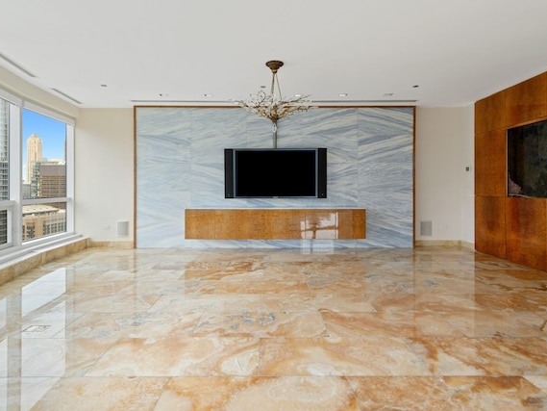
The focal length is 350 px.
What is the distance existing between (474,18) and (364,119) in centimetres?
355

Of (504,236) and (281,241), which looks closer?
(504,236)

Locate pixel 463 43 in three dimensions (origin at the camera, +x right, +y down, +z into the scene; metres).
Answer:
(2.14, -1.81, 3.87)

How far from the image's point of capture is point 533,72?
478 cm

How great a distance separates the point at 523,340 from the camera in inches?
104

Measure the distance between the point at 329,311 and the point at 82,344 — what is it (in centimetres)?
209

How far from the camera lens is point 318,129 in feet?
22.5

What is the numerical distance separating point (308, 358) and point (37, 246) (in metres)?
5.30

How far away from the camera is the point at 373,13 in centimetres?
327

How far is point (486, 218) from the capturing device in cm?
611

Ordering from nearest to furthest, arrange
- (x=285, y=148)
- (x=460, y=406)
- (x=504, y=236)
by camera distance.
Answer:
(x=460, y=406) < (x=504, y=236) < (x=285, y=148)

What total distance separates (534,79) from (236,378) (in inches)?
222

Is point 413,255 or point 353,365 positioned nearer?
point 353,365

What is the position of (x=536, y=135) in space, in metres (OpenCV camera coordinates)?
(3.80, -1.01, 4.93)

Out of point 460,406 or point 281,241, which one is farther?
point 281,241

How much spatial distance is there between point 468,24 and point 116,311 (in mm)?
4452

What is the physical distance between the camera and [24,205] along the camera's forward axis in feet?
18.7

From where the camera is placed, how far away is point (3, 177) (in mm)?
5235

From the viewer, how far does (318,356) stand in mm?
2446

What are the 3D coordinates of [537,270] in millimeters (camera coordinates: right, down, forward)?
(3764, 930, 4873)

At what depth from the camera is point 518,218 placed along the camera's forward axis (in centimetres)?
530

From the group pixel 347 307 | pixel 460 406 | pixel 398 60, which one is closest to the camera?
pixel 460 406

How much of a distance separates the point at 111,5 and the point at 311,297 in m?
3.40
